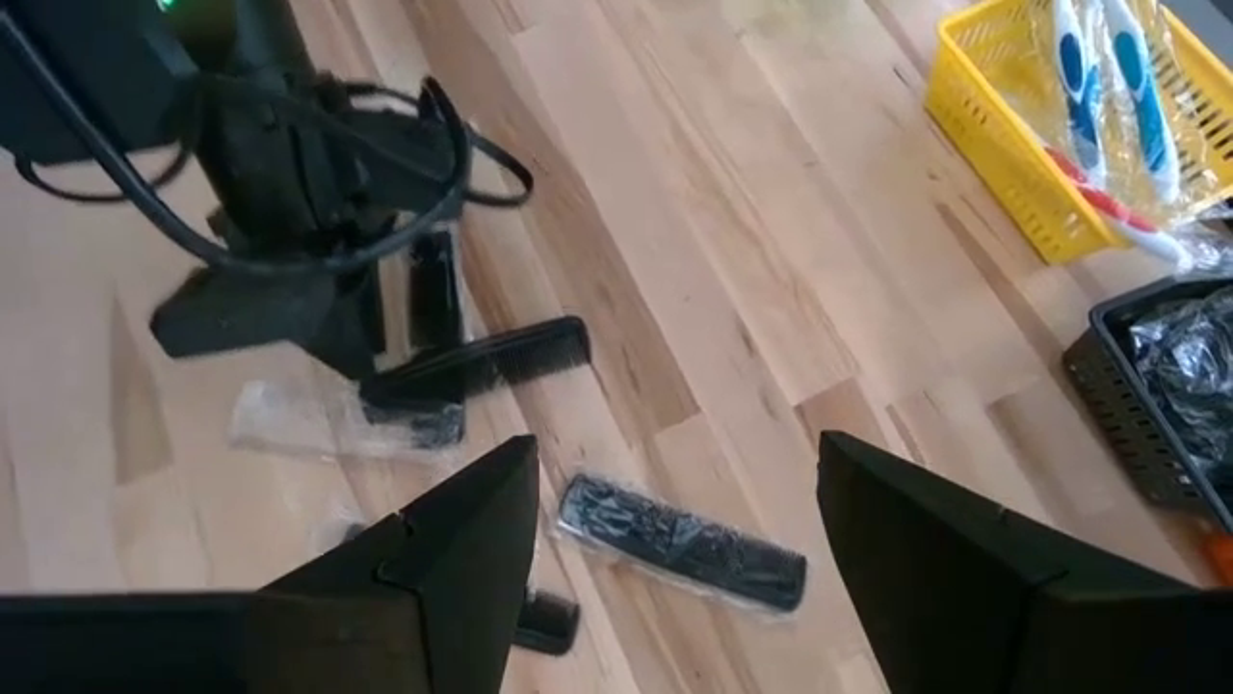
(1) In terms of width, is the black comb seen at [536, 349] larger than 1.2 cm? (yes/no)
Solution: yes
(2) right or left: where does the black comb seen at [536, 349] have to go to get to the yellow bin seen at [987, 47]?
Solution: right
